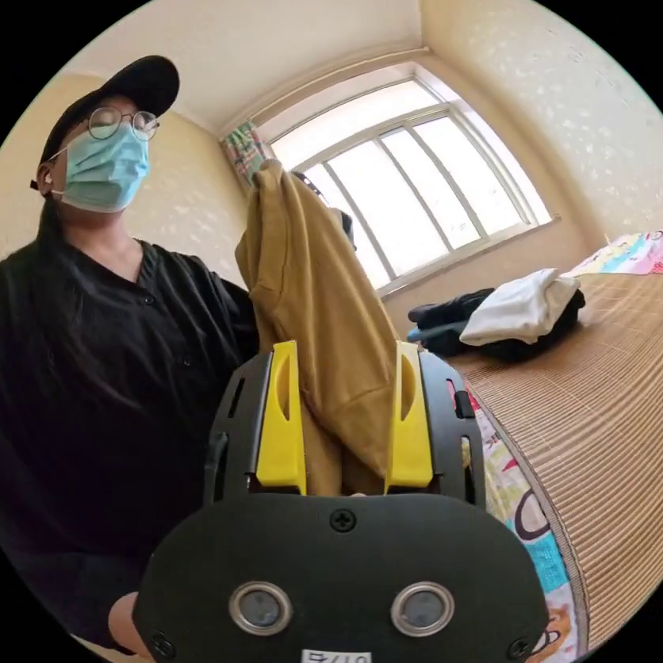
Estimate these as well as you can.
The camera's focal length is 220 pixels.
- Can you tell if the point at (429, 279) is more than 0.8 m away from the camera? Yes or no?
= yes
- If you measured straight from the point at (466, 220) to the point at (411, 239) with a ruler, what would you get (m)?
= 0.603
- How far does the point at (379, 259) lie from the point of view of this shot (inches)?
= 84.9
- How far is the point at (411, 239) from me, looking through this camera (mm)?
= 2032
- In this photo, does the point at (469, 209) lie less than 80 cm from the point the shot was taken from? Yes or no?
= no
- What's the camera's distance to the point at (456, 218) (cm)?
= 184.8
